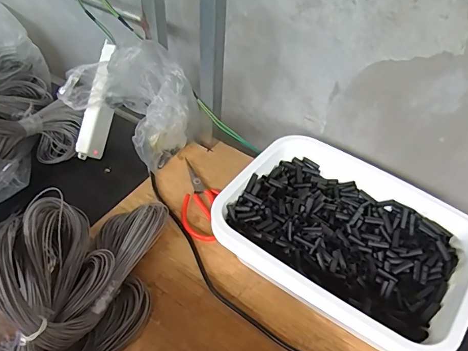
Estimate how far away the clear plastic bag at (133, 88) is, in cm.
61.8
